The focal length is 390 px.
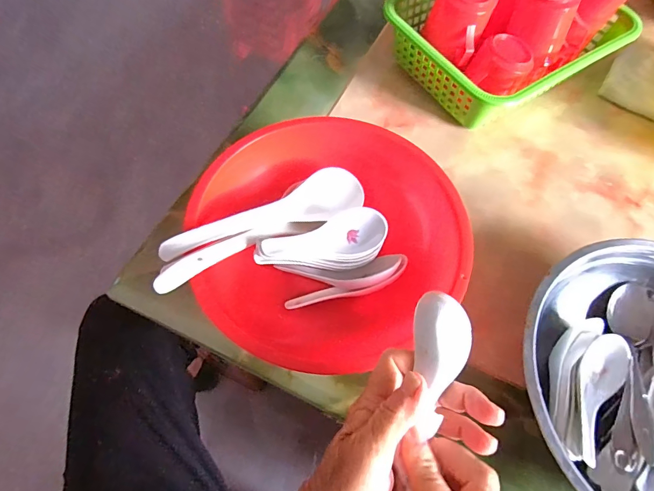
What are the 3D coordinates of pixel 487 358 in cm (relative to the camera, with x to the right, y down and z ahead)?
(15.8, 11.2, 38.4)

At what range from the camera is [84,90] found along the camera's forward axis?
3.753 feet

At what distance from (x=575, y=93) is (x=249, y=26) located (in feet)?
5.440

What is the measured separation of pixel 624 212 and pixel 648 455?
279 mm

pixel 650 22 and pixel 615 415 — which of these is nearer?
pixel 615 415

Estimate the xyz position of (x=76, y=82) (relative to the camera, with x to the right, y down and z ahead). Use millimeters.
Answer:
(-737, -479, 1141)

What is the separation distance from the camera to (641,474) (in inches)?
12.15

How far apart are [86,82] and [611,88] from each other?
50.83 inches

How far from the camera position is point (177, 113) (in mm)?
1165

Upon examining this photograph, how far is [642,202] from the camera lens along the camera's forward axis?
0.477 meters

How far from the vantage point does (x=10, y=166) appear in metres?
1.075

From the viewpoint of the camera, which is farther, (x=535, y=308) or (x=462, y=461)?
(x=535, y=308)

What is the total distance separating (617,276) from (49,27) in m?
1.550

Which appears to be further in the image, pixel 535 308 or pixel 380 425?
pixel 535 308

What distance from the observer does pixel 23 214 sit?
105.6 centimetres

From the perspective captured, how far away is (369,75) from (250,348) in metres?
0.415

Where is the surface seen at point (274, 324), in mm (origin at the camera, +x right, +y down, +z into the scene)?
(-47, 70, 346)

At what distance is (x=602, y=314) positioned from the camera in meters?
0.394

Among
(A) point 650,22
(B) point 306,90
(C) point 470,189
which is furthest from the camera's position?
(A) point 650,22

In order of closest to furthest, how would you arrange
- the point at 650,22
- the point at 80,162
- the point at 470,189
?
the point at 470,189
the point at 650,22
the point at 80,162

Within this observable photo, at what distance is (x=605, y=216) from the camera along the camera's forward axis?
0.467 m

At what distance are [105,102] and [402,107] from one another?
101.3 centimetres

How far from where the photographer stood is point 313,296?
387 mm
